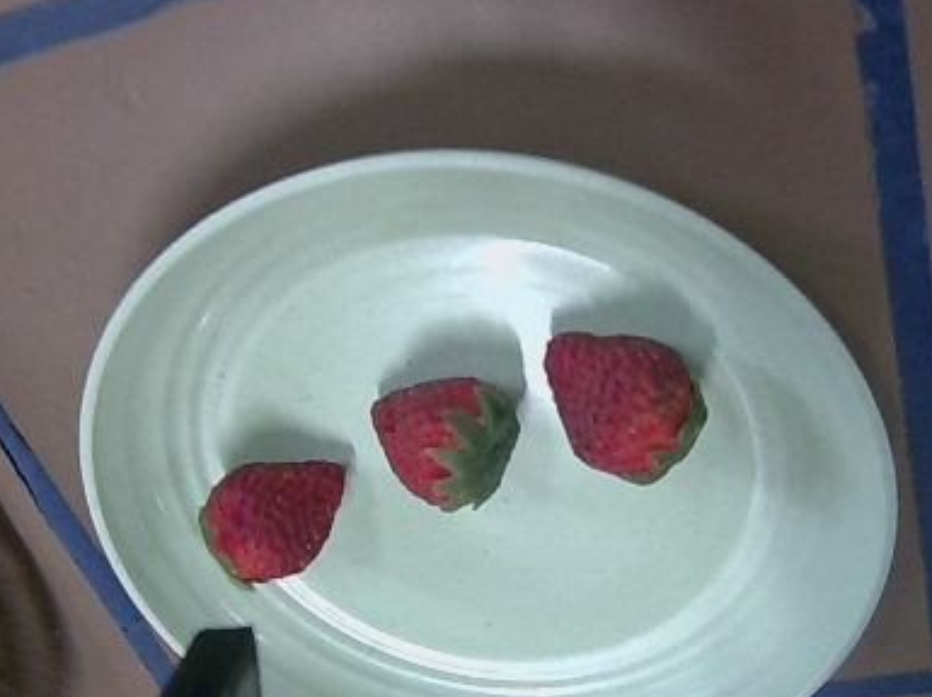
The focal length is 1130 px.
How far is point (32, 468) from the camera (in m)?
0.313
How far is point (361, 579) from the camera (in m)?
0.313
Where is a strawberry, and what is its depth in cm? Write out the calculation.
Pixel: (628, 398)
Opposite edges: (607, 336), (655, 481)
Size in pixels = √((655 − 607)² + (481 − 336)²) = 153 px
True size ≈ 3.4 cm
Distance from the camera = focal length × true size ÷ size in pixels = 1130 × 3.4 ÷ 153 = 25.1 cm
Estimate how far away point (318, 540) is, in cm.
28.7
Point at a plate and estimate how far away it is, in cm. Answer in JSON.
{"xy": [589, 630], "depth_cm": 31.4}
